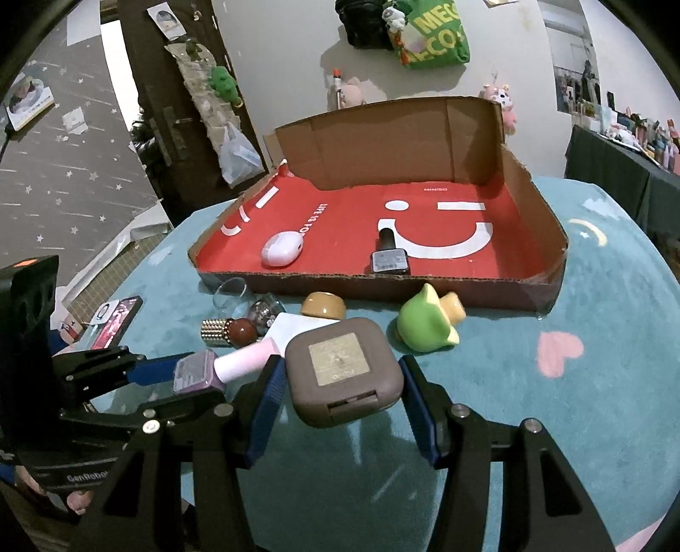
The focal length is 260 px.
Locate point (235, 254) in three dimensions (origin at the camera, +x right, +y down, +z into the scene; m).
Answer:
(-0.134, -0.051, 0.310)

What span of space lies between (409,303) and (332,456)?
0.11 m

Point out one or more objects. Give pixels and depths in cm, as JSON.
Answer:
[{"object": "red-lined cardboard box", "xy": [548, 238], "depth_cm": 14.9}, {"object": "green frog toy", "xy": [425, 325], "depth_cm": 16.0}, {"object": "dark polish bottle", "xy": [389, 255], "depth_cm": 22.7}, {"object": "brown square case", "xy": [344, 378], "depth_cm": 10.2}, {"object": "tan dome", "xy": [323, 306], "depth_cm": 19.4}, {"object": "white earbud case", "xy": [283, 249], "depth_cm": 27.9}]

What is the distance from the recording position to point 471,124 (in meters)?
0.27

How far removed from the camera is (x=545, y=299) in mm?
151

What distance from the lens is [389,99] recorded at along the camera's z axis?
101.4 cm

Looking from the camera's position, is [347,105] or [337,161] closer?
[337,161]

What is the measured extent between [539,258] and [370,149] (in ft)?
0.97

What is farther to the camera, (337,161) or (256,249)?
(337,161)

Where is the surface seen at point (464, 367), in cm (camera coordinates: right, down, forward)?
(8.4, 5.0, 15.9)

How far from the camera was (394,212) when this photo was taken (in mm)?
321

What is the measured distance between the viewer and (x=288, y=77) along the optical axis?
3.420 feet

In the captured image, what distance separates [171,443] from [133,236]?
107.6 cm

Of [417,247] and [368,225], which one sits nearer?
[417,247]

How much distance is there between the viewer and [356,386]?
9.9 centimetres

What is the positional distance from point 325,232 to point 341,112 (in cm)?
19.7

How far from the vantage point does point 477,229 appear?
26.0 cm

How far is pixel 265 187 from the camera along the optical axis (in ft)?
1.22
